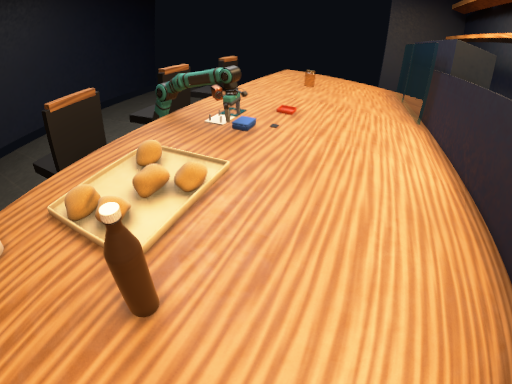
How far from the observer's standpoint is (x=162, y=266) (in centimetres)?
59.4

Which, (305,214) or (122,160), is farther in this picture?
(122,160)

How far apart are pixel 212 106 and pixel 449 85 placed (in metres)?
1.70

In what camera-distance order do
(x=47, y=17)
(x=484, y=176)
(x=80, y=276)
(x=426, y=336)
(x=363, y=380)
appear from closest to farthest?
1. (x=363, y=380)
2. (x=426, y=336)
3. (x=80, y=276)
4. (x=484, y=176)
5. (x=47, y=17)

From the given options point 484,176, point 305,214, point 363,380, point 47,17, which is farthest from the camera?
point 47,17

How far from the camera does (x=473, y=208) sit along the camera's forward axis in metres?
0.90

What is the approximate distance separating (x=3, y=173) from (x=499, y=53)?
7.69m

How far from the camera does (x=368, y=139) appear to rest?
4.699ft

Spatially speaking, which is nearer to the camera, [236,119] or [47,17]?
[236,119]

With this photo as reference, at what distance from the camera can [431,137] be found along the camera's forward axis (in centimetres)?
167.5

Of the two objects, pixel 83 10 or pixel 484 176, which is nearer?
pixel 484 176

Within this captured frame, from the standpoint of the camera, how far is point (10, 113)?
136.53 inches

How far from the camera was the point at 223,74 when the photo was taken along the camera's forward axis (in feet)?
3.88

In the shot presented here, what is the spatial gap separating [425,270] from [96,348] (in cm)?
82.3

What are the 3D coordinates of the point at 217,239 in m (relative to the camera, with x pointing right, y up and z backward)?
(-0.102, -0.125, -0.690)

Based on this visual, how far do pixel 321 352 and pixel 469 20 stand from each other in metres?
6.28

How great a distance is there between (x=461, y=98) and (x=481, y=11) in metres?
4.18

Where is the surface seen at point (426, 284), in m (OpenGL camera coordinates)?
(0.453, -0.246, -0.578)

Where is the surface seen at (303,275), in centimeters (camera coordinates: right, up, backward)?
(11.3, -19.9, -60.6)

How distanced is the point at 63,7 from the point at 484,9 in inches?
323.64

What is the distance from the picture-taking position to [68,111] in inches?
49.98

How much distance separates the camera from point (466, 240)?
0.73 m

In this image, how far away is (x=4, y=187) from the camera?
2.46 m
